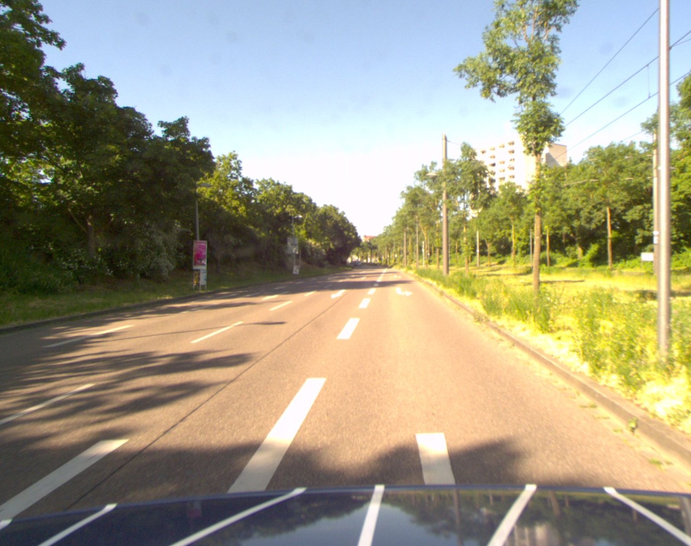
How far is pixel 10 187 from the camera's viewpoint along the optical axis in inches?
874

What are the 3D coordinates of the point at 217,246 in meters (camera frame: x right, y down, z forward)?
(-10.36, -2.18, 37.84)

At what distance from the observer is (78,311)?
16199 millimetres

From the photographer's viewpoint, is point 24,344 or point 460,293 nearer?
point 24,344

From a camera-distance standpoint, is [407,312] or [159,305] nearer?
[407,312]

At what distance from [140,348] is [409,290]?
46.0 feet

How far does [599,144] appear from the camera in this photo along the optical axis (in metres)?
27.6

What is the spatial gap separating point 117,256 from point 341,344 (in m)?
24.1

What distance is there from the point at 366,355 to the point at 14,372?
19.8 ft

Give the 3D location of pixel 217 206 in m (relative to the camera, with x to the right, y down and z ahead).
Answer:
(-9.03, -4.82, 33.10)

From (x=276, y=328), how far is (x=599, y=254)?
2061 inches

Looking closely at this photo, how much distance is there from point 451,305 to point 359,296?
6.31 metres

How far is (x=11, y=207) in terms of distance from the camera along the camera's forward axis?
23.0m

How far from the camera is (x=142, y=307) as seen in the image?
1864 centimetres

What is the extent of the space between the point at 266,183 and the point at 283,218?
3.87 meters

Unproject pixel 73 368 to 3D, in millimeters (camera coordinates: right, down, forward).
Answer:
(-4628, 1638, 8158)

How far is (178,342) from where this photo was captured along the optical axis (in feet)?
34.1

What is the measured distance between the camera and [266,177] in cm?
4434

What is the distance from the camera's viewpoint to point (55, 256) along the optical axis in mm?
21519

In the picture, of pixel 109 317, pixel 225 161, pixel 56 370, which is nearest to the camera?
pixel 56 370

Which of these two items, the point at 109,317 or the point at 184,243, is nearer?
the point at 109,317

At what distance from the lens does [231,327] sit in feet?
39.8

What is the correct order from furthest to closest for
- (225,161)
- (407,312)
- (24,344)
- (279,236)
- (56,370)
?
1. (279,236)
2. (225,161)
3. (407,312)
4. (24,344)
5. (56,370)
